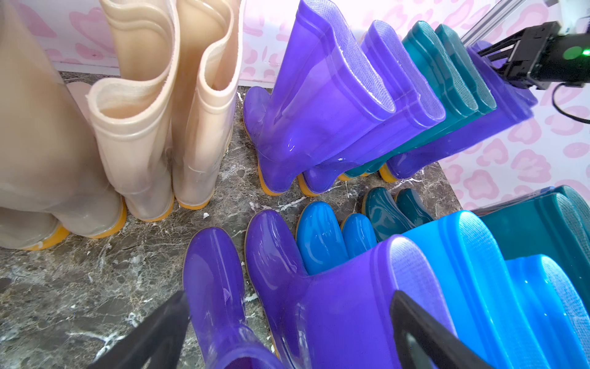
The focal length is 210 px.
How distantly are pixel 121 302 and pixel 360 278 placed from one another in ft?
1.049

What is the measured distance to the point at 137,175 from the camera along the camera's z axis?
6.48 inches

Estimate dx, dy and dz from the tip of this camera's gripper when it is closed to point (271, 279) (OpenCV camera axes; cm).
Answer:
(-2.5, 8.4, 21.6)

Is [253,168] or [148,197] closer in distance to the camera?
[148,197]

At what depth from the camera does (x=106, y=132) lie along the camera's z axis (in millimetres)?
110

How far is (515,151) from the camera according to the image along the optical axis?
1.900 ft

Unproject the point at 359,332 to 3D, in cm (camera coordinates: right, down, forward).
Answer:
(5.1, 9.8, 14.6)

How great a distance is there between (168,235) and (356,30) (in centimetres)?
58.9

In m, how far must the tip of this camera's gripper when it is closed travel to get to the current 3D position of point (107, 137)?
0.126

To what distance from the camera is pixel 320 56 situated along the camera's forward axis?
9.15 inches

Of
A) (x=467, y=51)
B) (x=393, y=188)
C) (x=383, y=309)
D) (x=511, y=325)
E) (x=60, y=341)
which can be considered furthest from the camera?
(x=393, y=188)

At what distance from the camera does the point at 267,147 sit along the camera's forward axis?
343 millimetres

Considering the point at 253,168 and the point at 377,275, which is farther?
the point at 253,168

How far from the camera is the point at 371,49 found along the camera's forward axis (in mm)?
263

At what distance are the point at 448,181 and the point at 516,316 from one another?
0.702m

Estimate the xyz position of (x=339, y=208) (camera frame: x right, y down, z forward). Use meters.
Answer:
(0.117, 0.052, 0.473)

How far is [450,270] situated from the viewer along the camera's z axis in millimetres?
171

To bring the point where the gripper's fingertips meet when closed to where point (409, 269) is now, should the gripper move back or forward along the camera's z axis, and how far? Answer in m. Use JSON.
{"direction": "forward", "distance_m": 0.042}

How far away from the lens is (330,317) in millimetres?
181

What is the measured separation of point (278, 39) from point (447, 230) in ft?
1.580

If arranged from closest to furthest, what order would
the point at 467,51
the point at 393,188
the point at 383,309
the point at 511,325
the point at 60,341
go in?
1. the point at 383,309
2. the point at 511,325
3. the point at 60,341
4. the point at 467,51
5. the point at 393,188

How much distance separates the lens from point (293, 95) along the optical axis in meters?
0.279

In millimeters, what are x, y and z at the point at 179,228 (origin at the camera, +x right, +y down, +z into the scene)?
(-178, 69, 339)

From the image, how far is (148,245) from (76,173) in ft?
0.537

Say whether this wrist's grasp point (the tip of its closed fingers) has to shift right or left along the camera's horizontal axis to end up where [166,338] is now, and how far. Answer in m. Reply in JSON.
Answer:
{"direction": "left", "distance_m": 0.046}

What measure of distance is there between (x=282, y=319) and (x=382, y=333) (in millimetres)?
178

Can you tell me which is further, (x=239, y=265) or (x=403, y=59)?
(x=239, y=265)
